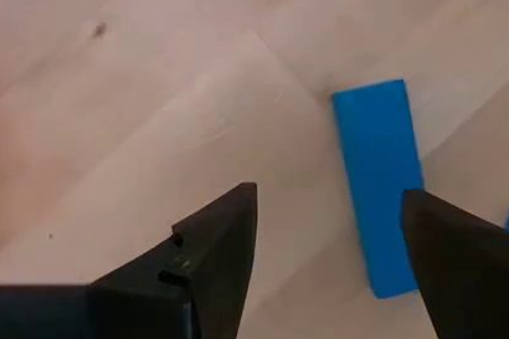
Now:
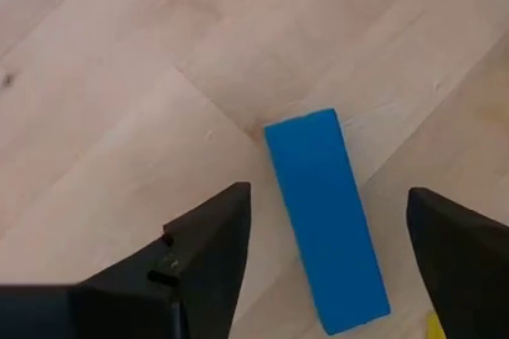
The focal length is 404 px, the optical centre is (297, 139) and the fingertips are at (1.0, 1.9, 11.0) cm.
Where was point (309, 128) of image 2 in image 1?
[376, 98]
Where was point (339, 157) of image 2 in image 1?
[403, 128]
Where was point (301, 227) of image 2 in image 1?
[362, 191]
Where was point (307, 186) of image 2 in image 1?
[371, 152]
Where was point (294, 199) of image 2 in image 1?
[358, 163]
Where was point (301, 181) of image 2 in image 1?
[366, 147]
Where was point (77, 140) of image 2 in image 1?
[156, 95]
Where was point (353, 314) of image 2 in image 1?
[404, 280]
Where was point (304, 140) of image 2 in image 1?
[371, 110]
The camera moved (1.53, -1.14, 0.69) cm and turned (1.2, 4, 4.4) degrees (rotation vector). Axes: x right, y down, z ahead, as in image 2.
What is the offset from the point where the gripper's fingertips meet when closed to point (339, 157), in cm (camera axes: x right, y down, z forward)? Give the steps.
Match in image 1: (403, 128)
Lens distortion: small
Corrected for the turn = (403, 128) rotated by (-1.2, -4, -4.4) degrees = (373, 130)
Disparity in x = 373 - 339 = 34 px
Pixels from centre = 373 - 297 = 76 px
Depth = (focal length * move right - pixels from centre * move ahead) / disparity = (404 * 1.53 - 76 * 0.69) / 34 = (618.12 - 52.44) / 34 = 565.68 / 34 = 16.6 cm
Right of the camera = (x - centre x) * depth / focal length = (339 - 297) * 16.6 / 404 = 1.7 cm
Down from the camera = (y - centre y) * depth / focal length = (157 - 139) * 16.6 / 404 = 0.7 cm
Offset = (right, down, depth) - fingertips = (1.7, 0.7, 16.6) - (1.0, 1.9, 11.0) = (0.7, -1.2, 5.6) cm
Between the fingers? no
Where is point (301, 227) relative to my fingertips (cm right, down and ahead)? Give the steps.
Match in image 1: (362, 191)
Lens distortion: small
Corrected for the turn = (362, 191) rotated by (-1.2, -4, -4.4) degrees = (338, 195)
Disparity in x = 338 - 301 = 37 px
Pixels from centre = 338 - 297 = 41 px
Depth = (focal length * move right - pixels from centre * move ahead) / disparity = (404 * 1.53 - 41 * 0.69) / 37 = (618.12 - 28.29) / 37 = 589.83 / 37 = 15.9 cm
Right of the camera = (x - centre x) * depth / focal length = (301 - 297) * 15.9 / 404 = 0.2 cm
Down from the camera = (y - centre y) * depth / focal length = (227 - 139) * 15.9 / 404 = 3.5 cm
Offset = (right, down, depth) - fingertips = (0.2, 3.5, 15.9) - (1.0, 1.9, 11.0) = (-0.8, 1.6, 4.9) cm
Between the fingers? no
